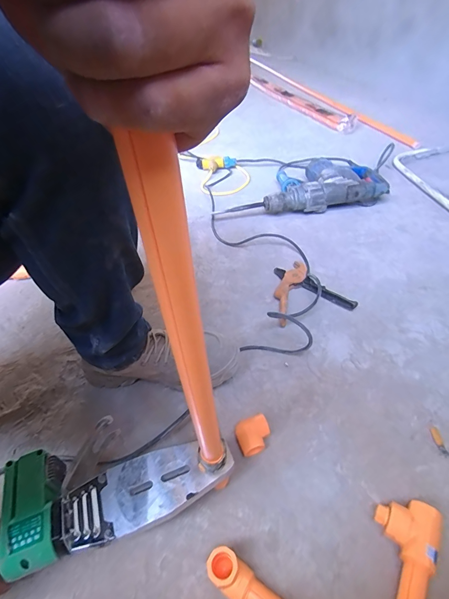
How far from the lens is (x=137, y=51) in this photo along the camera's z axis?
8.7 centimetres

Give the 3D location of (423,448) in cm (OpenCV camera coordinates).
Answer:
(29.6, 22.2, 47.3)

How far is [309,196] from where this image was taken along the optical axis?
90.6 centimetres

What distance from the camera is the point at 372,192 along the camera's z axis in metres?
0.919

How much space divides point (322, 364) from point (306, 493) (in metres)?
0.221

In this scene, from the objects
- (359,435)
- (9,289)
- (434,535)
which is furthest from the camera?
(9,289)

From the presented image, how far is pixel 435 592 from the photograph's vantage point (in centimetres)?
35.9

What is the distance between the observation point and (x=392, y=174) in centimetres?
114.2

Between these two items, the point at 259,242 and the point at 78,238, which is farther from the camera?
the point at 259,242

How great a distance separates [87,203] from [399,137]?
153.7 cm

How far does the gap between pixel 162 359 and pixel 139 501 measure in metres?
0.197

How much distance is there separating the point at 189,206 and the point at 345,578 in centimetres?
94.8

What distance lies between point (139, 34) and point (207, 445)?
35.1cm

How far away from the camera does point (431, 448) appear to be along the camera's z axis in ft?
1.546

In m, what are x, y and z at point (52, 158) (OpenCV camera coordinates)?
(-0.114, -0.093, 0.211)

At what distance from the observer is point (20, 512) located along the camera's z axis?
13.87 inches

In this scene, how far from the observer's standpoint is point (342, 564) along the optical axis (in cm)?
37.9

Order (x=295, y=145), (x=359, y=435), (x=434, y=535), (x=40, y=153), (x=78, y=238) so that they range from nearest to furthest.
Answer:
(x=40, y=153), (x=78, y=238), (x=434, y=535), (x=359, y=435), (x=295, y=145)

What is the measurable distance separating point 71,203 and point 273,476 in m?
0.437

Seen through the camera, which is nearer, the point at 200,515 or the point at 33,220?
the point at 33,220

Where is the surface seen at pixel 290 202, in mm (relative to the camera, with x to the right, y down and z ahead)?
(190, -280, 915)

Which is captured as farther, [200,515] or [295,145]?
[295,145]

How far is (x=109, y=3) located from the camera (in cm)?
8.0
